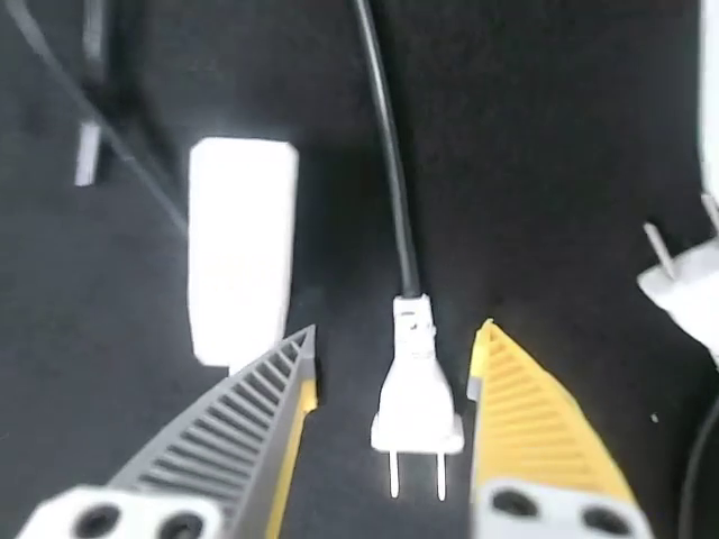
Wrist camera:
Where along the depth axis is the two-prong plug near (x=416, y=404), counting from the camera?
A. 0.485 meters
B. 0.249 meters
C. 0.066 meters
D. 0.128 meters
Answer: D
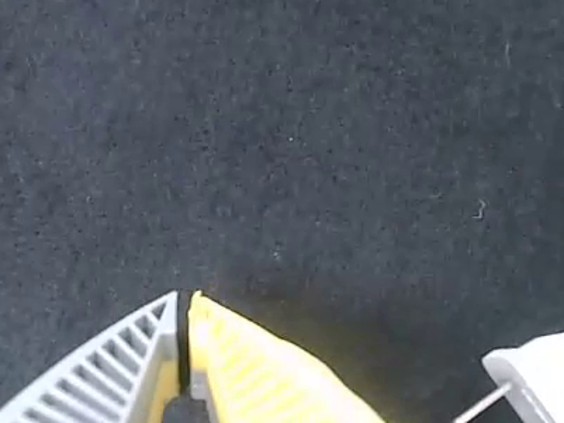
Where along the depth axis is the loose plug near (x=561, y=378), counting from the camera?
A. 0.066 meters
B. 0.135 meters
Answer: B
